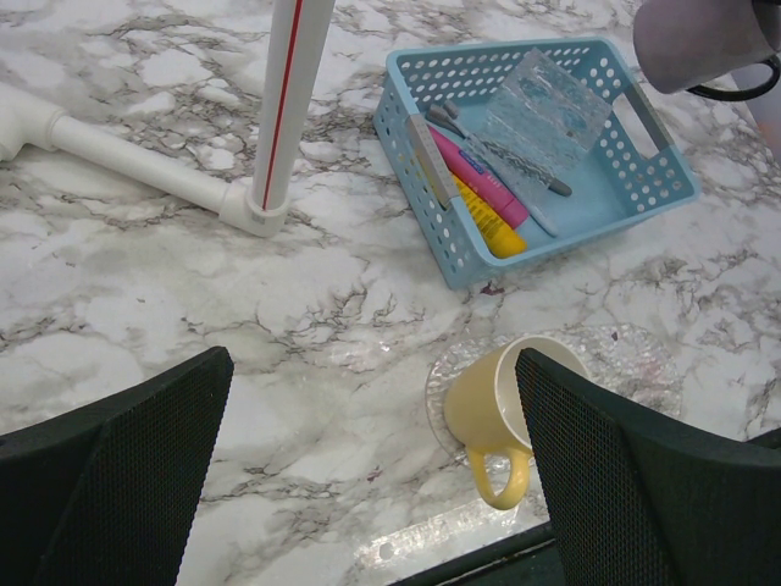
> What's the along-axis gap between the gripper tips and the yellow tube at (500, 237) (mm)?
around 250 millimeters
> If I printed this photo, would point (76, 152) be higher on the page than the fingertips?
yes
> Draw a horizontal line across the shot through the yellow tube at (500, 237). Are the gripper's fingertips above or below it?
below
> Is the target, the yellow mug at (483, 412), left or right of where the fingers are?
right
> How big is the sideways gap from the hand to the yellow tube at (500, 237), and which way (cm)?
right: 10.6 centimeters
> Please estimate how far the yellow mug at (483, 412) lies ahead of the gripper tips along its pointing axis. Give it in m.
around 0.066 meters
